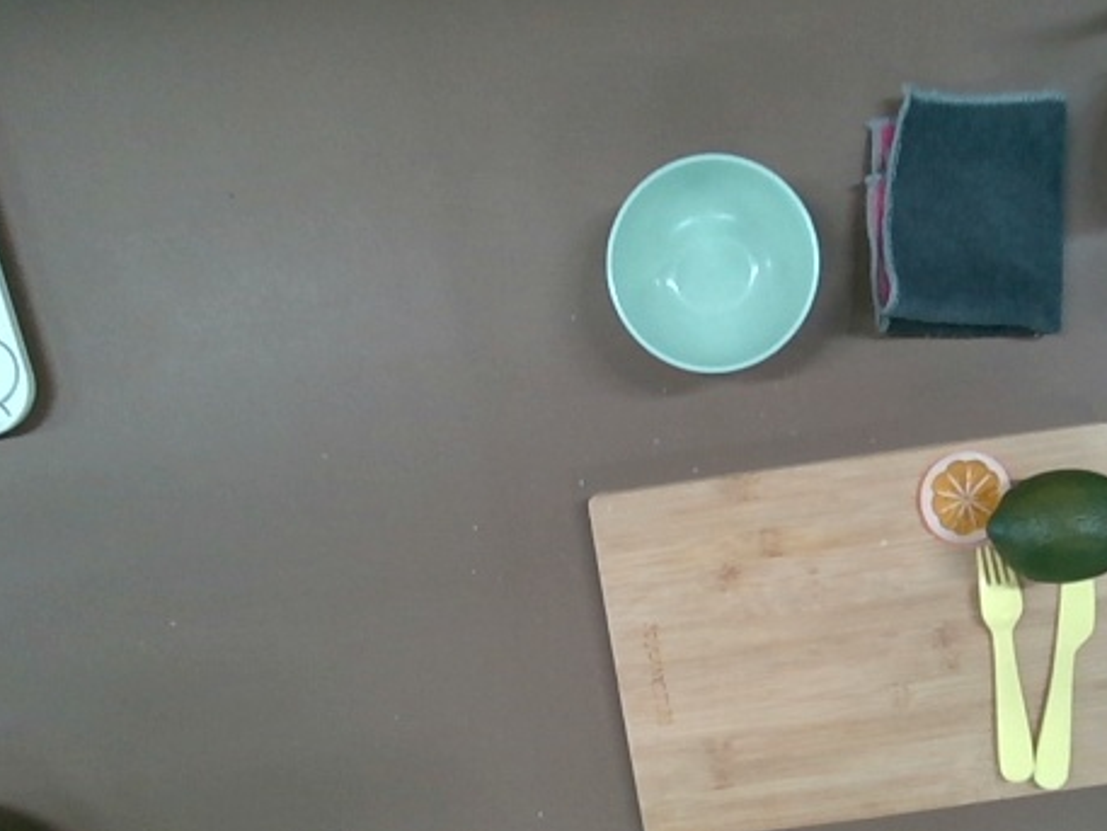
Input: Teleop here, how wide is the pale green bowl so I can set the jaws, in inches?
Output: About 4.7 inches.
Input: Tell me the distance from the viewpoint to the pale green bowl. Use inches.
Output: About 22.2 inches.
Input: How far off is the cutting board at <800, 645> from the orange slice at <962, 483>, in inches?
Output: About 5.7 inches.
